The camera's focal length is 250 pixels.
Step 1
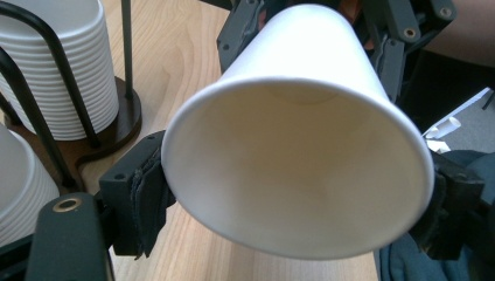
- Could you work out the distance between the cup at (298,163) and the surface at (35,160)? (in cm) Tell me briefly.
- That's roughly 15.4 centimetres.
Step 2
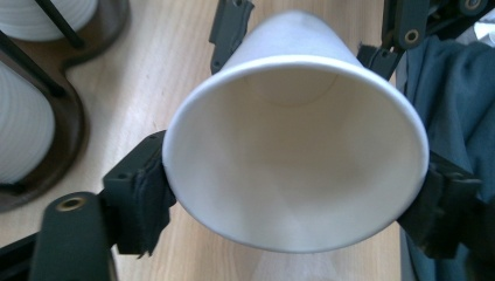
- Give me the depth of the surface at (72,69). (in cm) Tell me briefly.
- Roughly 18.4 centimetres.
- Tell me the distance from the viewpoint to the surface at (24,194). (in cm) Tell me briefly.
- About 15.0 centimetres.
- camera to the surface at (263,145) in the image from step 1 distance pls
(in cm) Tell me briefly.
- Maybe 11.2 centimetres.
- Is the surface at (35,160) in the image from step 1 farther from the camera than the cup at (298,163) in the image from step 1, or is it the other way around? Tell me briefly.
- The surface at (35,160) in the image from step 1, by depth.
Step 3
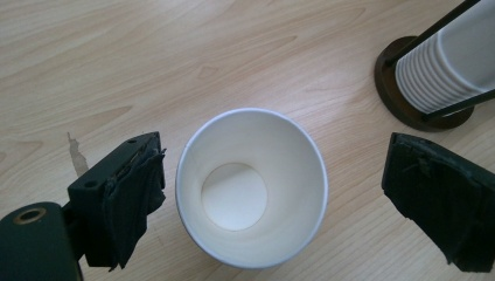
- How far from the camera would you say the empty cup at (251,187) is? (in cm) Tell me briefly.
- About 21.0 centimetres from the camera.
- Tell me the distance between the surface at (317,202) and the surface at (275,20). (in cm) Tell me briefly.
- I get 20.9 centimetres.
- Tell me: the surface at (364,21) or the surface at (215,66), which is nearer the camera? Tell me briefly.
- That would be the surface at (215,66).
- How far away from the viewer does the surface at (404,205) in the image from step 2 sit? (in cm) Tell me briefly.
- 7.3 centimetres from the camera.
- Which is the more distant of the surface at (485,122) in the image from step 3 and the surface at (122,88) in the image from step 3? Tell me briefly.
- That's the surface at (485,122) in the image from step 3.
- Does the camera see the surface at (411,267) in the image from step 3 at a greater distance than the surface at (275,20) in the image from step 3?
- No.
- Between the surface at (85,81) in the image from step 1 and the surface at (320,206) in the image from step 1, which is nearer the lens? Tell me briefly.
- The surface at (320,206) in the image from step 1, by the look of it.
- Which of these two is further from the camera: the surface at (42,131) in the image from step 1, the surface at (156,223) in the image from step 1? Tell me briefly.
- the surface at (42,131) in the image from step 1
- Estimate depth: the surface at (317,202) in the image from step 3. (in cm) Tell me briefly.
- Estimated at 13.0 centimetres.
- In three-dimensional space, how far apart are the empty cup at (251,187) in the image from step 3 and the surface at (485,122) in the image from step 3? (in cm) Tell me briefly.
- About 26.3 centimetres, straight-line.
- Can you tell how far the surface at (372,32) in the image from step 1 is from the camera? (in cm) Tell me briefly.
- Roughly 12.6 centimetres.
